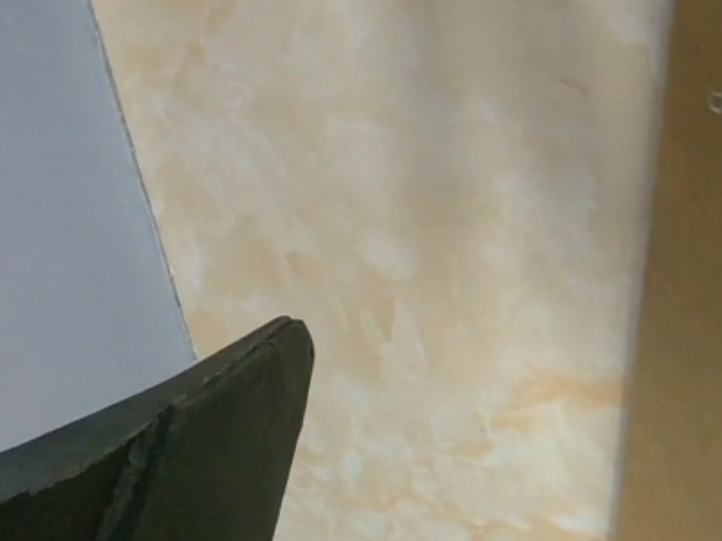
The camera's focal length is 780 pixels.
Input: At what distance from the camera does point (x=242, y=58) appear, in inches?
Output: 8.9
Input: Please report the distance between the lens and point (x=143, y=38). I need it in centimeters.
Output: 24.6
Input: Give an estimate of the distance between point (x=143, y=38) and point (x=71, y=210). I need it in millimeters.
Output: 90
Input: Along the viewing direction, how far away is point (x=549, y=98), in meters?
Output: 0.177
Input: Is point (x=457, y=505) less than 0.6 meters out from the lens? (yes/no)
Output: Yes.
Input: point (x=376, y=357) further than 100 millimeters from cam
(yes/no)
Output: Yes.
